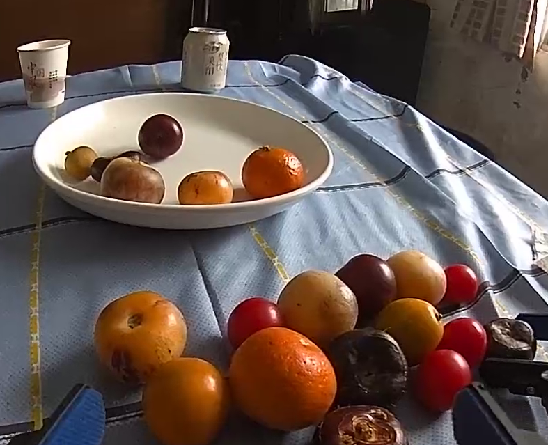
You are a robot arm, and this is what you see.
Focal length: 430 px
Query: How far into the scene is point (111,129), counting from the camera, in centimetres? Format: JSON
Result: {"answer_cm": 40.8}
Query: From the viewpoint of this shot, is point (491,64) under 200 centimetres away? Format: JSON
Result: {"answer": true}
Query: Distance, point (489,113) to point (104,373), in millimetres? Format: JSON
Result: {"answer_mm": 1710}
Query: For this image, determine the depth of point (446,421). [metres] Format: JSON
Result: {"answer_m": 0.189}
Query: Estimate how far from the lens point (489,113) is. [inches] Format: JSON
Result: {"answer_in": 59.9}
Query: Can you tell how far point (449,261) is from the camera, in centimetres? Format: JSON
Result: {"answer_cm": 31.7}
